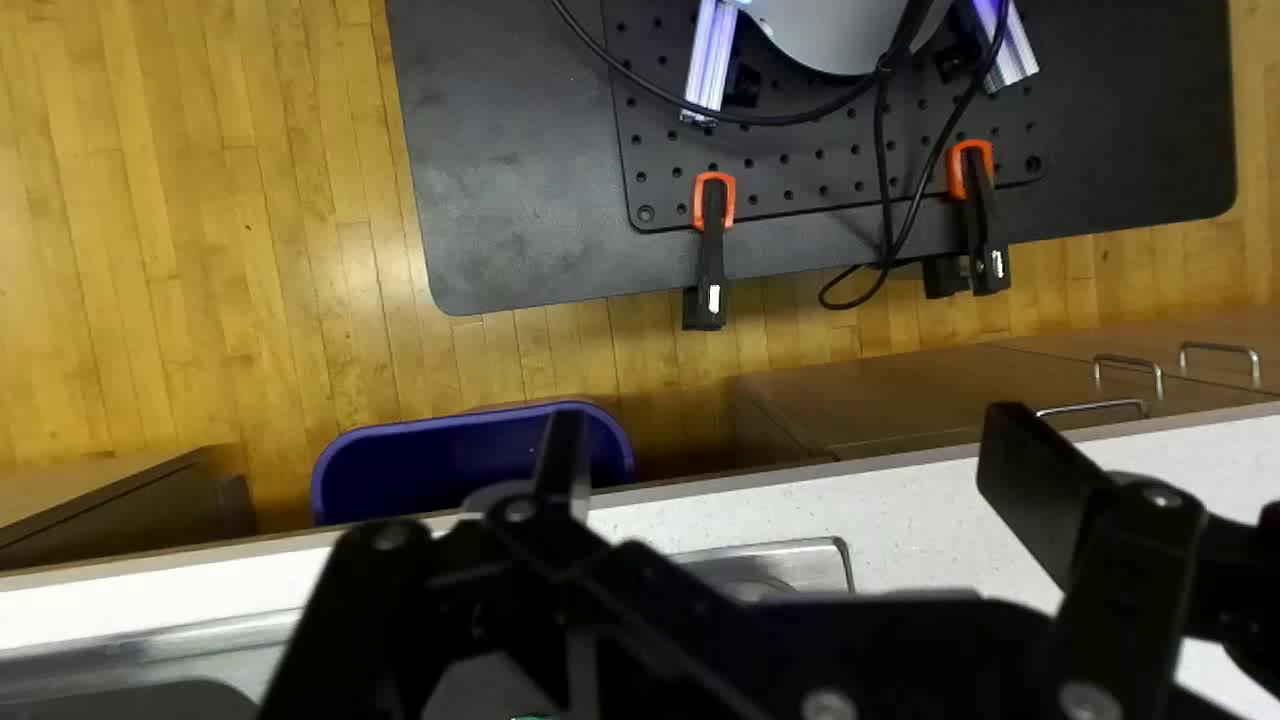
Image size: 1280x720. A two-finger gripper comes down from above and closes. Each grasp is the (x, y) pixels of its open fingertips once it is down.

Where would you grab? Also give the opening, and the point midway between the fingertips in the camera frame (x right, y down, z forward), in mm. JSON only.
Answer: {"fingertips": [[931, 222], [1017, 230]], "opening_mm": 64, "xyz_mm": [237, -90, 527]}

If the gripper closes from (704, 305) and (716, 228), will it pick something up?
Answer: No

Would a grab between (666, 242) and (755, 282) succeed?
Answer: Yes

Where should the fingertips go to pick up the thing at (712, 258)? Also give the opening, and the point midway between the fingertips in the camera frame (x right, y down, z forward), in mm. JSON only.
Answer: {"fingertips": [[684, 250], [733, 250]], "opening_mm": 35, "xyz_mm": [44, -73, 521]}

